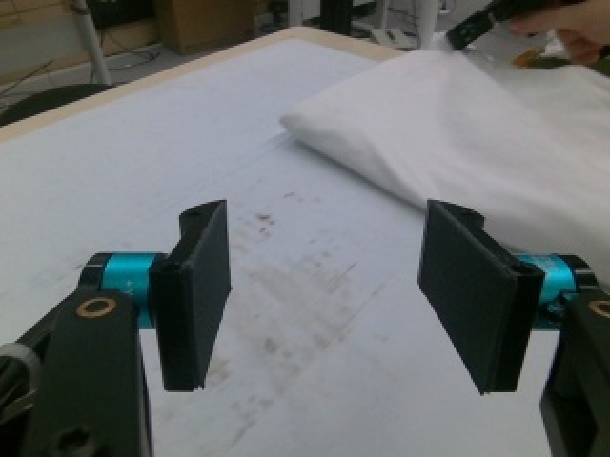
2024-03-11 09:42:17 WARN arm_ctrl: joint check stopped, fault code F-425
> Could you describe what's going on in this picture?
A black gripper with two open jaws and teal parts is held over a white tabletop marked with dark smudges. A white cloth lies towards the right, with a hand and a black tool near the top right corner. Behind the table there are cables and a brown box on the floor.
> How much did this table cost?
I can't tell the table's price from a photo.
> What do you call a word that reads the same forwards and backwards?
It is called a palindrome.
> Could you tell me how far apart the cloth located at (532, 122) and the spot at pixel (10, 330) really are?
43.8 centimetres
> Given 10 centimetres, is the spot at pixel (10, 330) nearer the camera than that? Write 1 for yes and 0 for no.
0
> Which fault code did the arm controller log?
The logged fault code is F-425.
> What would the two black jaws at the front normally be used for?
They are normally used to grip and hold objects.
